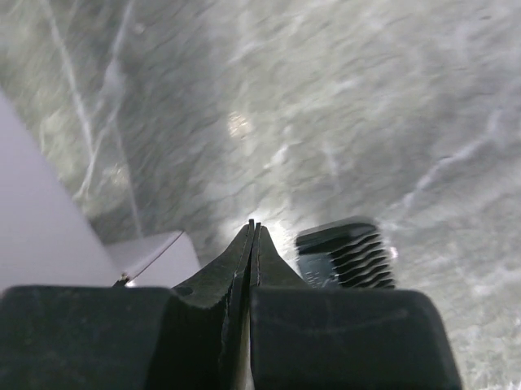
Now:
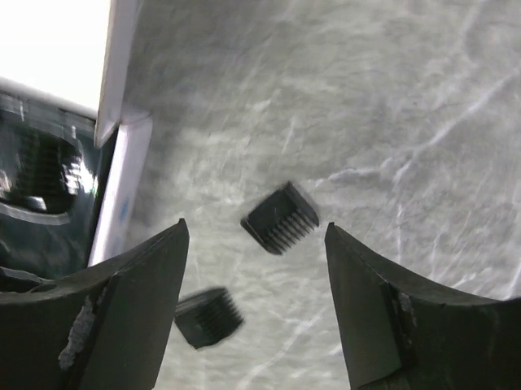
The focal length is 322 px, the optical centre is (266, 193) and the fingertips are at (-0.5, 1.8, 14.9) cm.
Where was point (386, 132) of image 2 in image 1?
[464, 83]
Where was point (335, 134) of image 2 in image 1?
[391, 131]
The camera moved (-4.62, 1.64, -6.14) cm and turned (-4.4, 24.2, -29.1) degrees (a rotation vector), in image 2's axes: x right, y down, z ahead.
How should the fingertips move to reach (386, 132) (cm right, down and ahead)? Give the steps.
Match in image 1: (464, 83)
Lens distortion: small
With the camera's turn undone = (464, 83) rotated by (4.4, -24.2, 29.1) degrees = (342, 140)
Disparity in x = 342 − 386 = -44 px
Pixels from centre = 342 − 266 = 76 px
Depth = (focal length × move right − pixels from centre × move ahead) / disparity = (322 × (-4.62) − 76 × (-6.14)) / (-44) = (-1487.64 − (-466.64)) / (-44) = -1021 / (-44) = 23.2 cm
Right of the camera = (x − centre x) × depth / focal length = (386 − 266) × 23.2 / 322 = 8.6 cm
Down from the camera = (y − centre y) × depth / focal length = (132 − 193) × 23.2 / 322 = -4.4 cm
Offset = (right, down, depth) − fingertips = (8.6, -4.4, 23.2) − (-0.5, 1.8, 14.9) = (9.1, -6.2, 8.3) cm
Between the fingers? no
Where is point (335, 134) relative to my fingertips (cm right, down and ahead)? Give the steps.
Match in image 1: (391, 131)
Lens distortion: small
With the camera's turn undone = (391, 131) rotated by (4.4, -24.2, 29.1) degrees = (274, 143)
Disparity in x = 274 − 335 = -61 px
Pixels from centre = 274 − 266 = 8 px
Depth = (focal length × move right − pixels from centre × move ahead) / disparity = (322 × (-4.62) − 8 × (-6.14)) / (-61) = (-1487.64 − (-49.12)) / (-61) = -1438.52 / (-61) = 23.6 cm
Right of the camera = (x − centre x) × depth / focal length = (335 − 266) × 23.6 / 322 = 5.1 cm
Down from the camera = (y − centre y) × depth / focal length = (134 − 193) × 23.6 / 322 = -4.3 cm
Offset = (right, down, depth) − fingertips = (5.1, -4.3, 23.6) − (-0.5, 1.8, 14.9) = (5.6, -6.1, 8.7) cm
Between the fingers? no
